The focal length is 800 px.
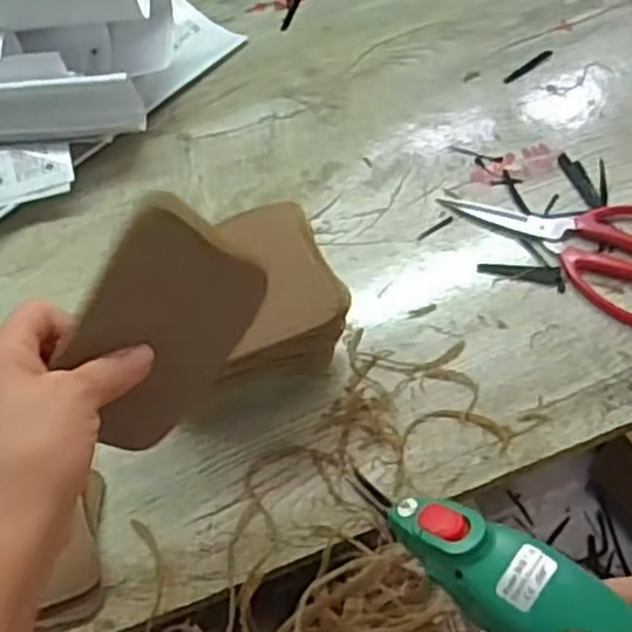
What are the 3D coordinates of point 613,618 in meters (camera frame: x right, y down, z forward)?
(0.121, 0.122, 0.328)

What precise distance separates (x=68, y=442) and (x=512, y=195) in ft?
1.286

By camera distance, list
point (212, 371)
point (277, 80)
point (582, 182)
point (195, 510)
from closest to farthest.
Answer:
point (212, 371) → point (195, 510) → point (582, 182) → point (277, 80)

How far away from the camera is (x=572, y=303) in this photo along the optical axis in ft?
1.766

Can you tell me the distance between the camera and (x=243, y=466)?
1.614 feet

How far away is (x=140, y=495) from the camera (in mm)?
487

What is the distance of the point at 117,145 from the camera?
646 millimetres

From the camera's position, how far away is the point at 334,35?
0.716 m

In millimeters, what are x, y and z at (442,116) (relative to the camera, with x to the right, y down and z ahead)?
(104, -163, 649)

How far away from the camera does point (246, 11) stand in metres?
0.746

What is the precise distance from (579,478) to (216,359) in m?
0.752

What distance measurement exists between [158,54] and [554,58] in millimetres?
337

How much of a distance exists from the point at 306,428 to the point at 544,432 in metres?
0.146

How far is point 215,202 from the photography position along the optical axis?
24.29 inches

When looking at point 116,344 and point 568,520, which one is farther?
point 568,520

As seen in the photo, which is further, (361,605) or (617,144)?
(617,144)

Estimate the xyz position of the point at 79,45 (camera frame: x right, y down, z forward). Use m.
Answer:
(-0.202, -0.231, 0.672)

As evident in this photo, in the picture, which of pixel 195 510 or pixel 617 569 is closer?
pixel 195 510

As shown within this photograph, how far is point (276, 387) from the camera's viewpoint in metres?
0.519

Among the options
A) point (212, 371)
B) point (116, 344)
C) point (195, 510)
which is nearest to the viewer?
point (116, 344)

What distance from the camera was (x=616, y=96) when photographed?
2.120 feet

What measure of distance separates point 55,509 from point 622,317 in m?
0.379

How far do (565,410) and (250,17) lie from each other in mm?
471
